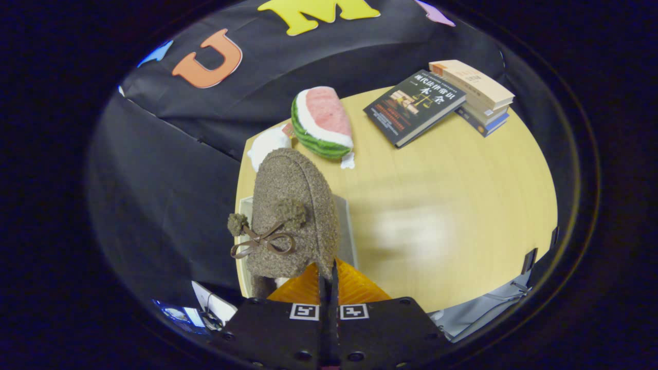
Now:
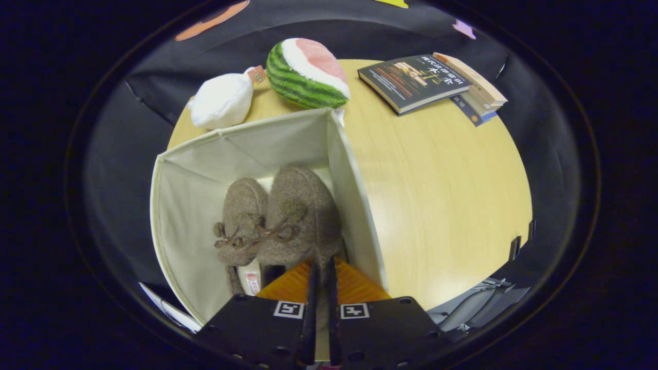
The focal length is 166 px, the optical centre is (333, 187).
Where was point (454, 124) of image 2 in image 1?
[457, 142]
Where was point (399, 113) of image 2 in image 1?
[398, 146]
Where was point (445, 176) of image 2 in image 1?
[438, 197]
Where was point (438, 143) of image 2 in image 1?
[435, 167]
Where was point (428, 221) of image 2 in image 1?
[416, 237]
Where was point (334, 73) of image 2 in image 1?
[335, 129]
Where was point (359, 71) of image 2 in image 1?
[364, 110]
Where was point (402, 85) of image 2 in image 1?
[396, 119]
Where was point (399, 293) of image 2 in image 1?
[390, 292]
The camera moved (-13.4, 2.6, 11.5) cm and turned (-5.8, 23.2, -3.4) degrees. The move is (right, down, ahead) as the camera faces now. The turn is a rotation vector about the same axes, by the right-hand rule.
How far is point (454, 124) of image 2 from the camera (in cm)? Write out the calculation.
Same point in image 1: (457, 142)
Lens distortion: too large to triangulate
Estimated depth ≈ 32.1 cm
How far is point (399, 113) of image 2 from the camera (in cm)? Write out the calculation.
Same point in image 1: (398, 146)
Lens distortion: too large to triangulate
Estimated depth ≈ 30.7 cm
